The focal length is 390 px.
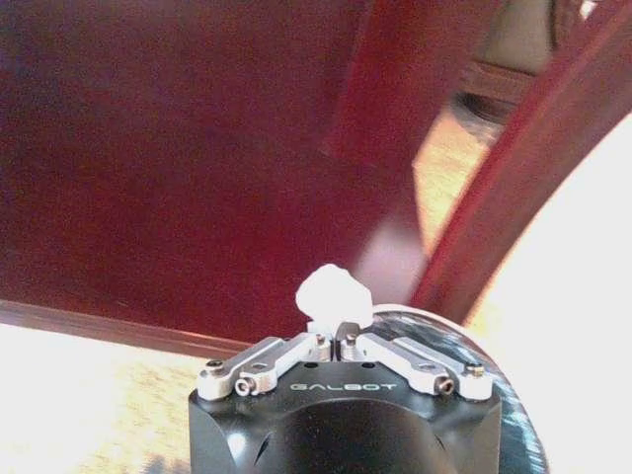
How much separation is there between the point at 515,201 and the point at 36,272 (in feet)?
1.940

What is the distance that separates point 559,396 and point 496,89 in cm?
75.5

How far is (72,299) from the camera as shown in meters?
0.507

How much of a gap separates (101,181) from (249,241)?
265 mm

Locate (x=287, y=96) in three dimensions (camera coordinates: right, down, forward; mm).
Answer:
(-43, -255, 687)

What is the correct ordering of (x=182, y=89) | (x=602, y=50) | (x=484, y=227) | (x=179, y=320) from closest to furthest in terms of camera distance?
(x=602, y=50) → (x=484, y=227) → (x=179, y=320) → (x=182, y=89)

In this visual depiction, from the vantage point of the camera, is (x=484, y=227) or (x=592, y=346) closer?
(x=484, y=227)

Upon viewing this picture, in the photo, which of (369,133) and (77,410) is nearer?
(77,410)

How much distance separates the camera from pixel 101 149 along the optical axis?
2.179 ft

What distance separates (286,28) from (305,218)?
1.002 ft

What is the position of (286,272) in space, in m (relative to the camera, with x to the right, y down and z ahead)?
(-0.038, 0.050, 0.600)

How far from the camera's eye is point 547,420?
604mm

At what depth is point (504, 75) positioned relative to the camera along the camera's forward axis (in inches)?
38.91

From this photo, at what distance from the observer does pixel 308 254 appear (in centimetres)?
62.8

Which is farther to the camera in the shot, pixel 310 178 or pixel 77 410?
pixel 310 178

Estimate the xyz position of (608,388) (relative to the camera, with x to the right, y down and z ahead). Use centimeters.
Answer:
(51.8, 26.0, 66.9)

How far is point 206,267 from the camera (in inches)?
22.70

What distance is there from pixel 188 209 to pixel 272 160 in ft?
0.632

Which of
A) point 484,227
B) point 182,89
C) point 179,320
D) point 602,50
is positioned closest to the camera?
point 602,50

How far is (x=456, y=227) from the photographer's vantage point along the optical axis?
0.389m

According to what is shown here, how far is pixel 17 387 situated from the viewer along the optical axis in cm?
49.3

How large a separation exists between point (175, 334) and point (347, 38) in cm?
51.4

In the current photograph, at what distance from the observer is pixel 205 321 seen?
1.727 ft
